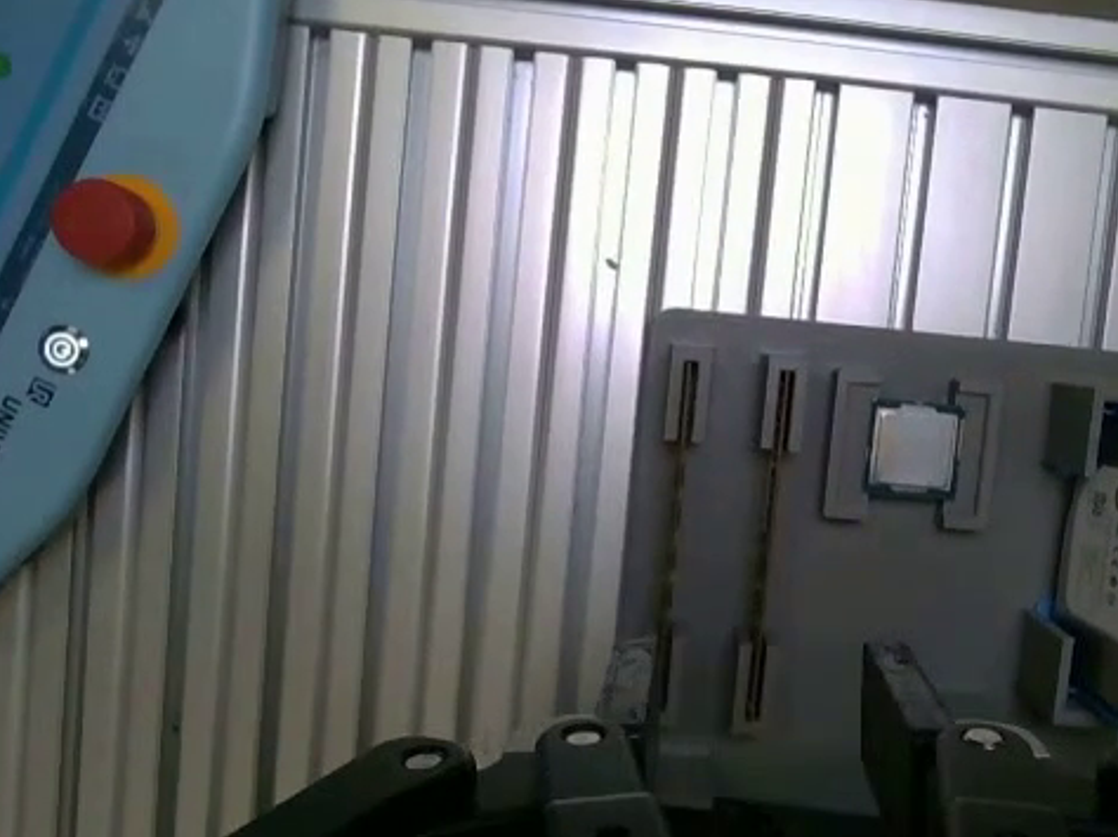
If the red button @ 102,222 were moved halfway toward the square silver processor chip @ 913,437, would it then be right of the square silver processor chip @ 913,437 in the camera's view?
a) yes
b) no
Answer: b
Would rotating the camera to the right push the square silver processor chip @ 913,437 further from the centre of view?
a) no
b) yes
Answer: a
